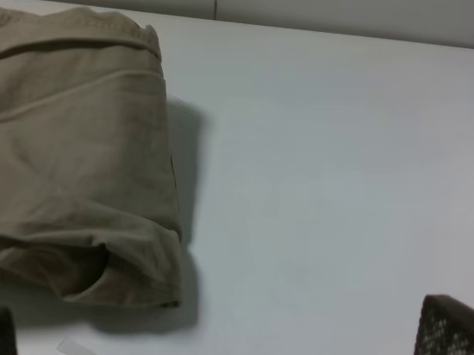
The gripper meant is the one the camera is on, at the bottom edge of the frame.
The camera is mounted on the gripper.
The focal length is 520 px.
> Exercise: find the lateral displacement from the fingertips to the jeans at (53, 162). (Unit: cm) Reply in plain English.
The lateral offset of the jeans at (53, 162) from the gripper fingertips is 11.0 cm to the left.
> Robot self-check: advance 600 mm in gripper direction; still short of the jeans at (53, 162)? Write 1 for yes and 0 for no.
0
